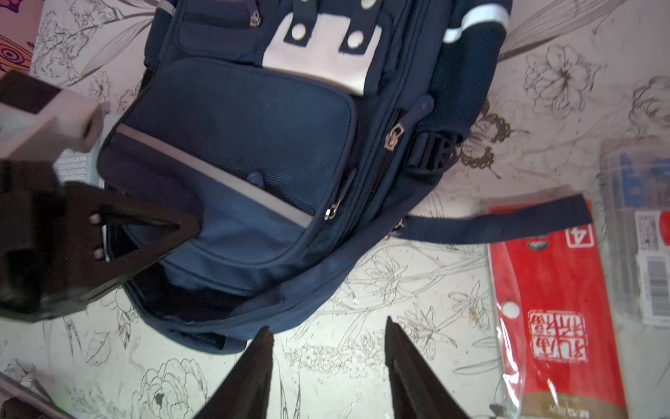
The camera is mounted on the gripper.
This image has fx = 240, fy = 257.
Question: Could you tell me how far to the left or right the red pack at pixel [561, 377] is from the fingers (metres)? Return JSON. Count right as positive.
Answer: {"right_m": 0.186}

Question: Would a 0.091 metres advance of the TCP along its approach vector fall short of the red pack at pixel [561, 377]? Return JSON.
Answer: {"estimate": false}

